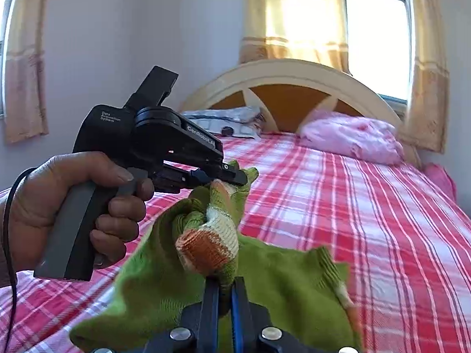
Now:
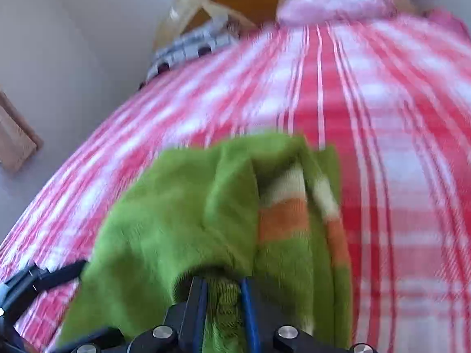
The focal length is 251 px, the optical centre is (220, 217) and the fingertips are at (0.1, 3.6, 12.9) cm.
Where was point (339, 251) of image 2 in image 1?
[356, 325]
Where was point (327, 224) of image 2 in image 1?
[347, 308]
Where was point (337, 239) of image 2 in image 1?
[354, 318]
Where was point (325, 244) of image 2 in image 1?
[347, 319]
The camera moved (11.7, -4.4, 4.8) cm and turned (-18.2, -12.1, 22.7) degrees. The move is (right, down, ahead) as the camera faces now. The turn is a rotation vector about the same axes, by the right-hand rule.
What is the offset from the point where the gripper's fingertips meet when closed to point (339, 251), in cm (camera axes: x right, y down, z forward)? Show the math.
In image 1: (356, 325)
Lens distortion: too large to triangulate
Estimated depth ≈ 13.8 cm
Right of the camera ≈ 7.1 cm
Down from the camera ≈ 2.1 cm
From the fingertips = (right, down, depth) - fingertips = (7.1, 2.1, 13.8) - (0.1, 3.6, 12.9) = (7.0, -1.5, 0.9) cm
If I closed now, would that point be between the fingertips? no
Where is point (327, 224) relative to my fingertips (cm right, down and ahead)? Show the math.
In image 1: (347, 308)
Lens distortion: too large to triangulate
Estimated depth ≈ 15.3 cm
Right of the camera ≈ 7.0 cm
Down from the camera ≈ 0.4 cm
From the fingertips = (right, down, depth) - fingertips = (7.0, 0.4, 15.3) - (0.1, 3.6, 12.9) = (6.9, -3.2, 2.4) cm
If I closed now, would that point be between the fingertips? no
